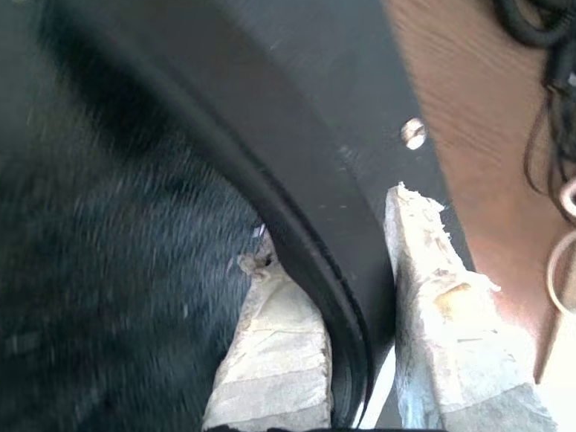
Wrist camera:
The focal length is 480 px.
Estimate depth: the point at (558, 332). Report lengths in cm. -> Approx. 62.3 centimeters.
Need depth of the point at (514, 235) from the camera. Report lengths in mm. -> Approx. 577 millimeters.
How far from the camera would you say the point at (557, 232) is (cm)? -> Approx. 61.1 centimeters.
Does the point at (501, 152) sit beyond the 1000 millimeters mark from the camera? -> No.
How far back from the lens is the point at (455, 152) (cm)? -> Approx. 52.3 centimeters.
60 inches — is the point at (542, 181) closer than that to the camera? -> Yes.
